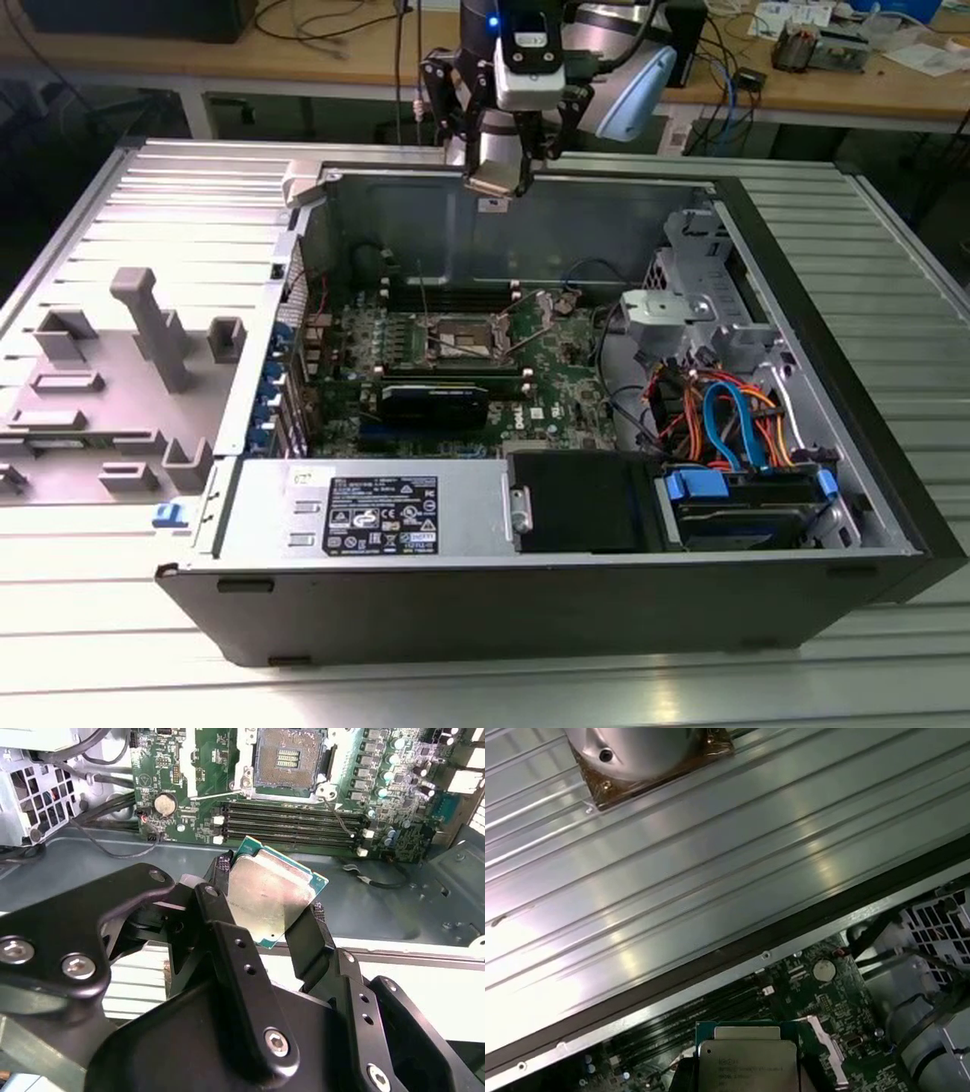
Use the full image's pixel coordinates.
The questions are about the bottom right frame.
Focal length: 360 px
Input: So how far away from us is the cpu near column 745, row 1081 in this picture?
Output: 15.0 cm.
Input: For my depth test, please say which of the coin battery near column 823, row 969 and pixel column 929, row 753 is the farther object.
Output: Pixel column 929, row 753.
Input: Is the ribbed table near column 704, row 862 more than 30 cm from where the picture was taken?
Output: Yes.
Input: What depth would a depth sensor at the camera report for pixel column 524, row 776?
Output: 38.7 cm.
Input: Please determine whether pixel column 896, row 1085 is closer to the camera than pixel column 837, row 896.
Output: No.
Input: If I drew a straight line from the cpu near column 745, row 1081 to pixel column 837, row 896, how long would it be?
Output: 10.2 cm.
